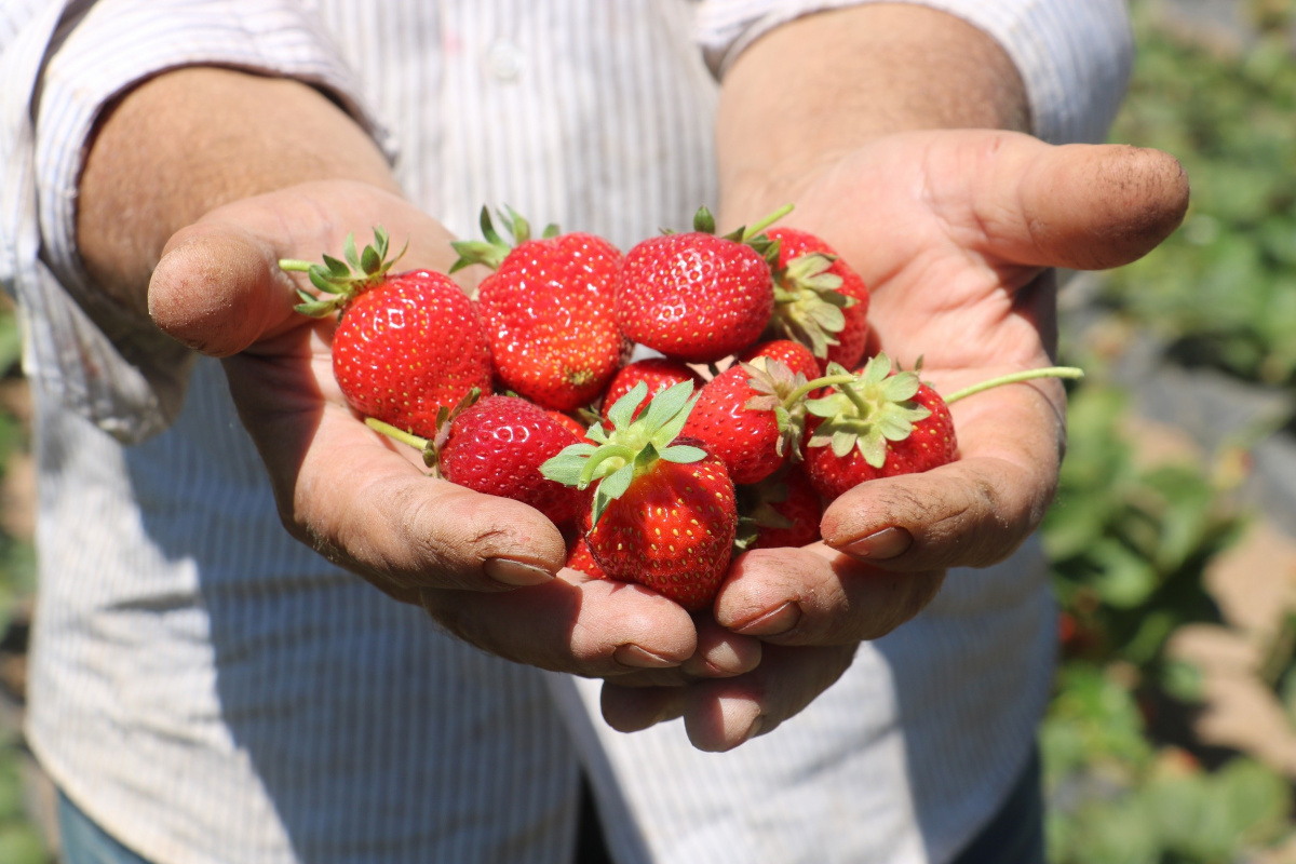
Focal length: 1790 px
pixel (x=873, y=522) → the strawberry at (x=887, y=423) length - 4 cm
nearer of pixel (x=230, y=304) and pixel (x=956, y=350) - Pixel (x=230, y=304)
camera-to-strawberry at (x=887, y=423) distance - 42 cm
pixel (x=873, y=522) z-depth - 39 cm
